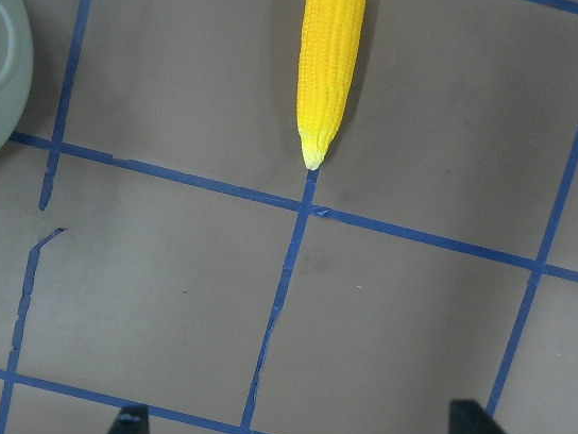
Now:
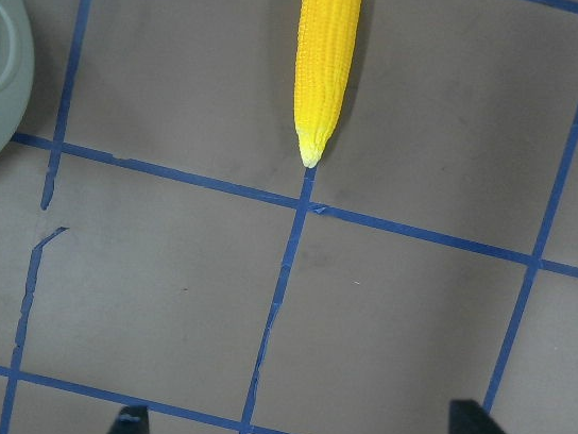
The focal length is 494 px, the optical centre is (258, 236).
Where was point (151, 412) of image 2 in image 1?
[150, 415]
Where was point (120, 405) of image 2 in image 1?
[119, 408]
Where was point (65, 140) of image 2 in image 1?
[64, 140]
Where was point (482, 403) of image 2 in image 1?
[485, 408]
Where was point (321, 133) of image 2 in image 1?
[324, 135]
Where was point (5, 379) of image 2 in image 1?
[1, 382]
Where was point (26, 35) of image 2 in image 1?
[25, 33]
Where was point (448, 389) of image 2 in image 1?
[450, 395]
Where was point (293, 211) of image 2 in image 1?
[295, 213]
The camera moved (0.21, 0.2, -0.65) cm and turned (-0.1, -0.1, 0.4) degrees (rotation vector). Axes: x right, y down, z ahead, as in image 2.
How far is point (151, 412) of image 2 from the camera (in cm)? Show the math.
Match in image 1: (150, 415)
Lens distortion: small
Without the rotation = (150, 415) rotated by (0.1, 0.1, -0.4) degrees = (152, 415)
Disparity in y = 415 - 412 = 3 px, too small to triangulate
Estimated depth ≈ 51.1 cm
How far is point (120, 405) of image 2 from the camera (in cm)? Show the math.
Match in image 1: (119, 408)
Lens distortion: small
Without the rotation = (119, 408) rotated by (0.1, 0.1, -0.4) degrees = (121, 408)
Disparity in y = 408 - 405 = 3 px, too small to triangulate
Estimated depth ≈ 51.0 cm
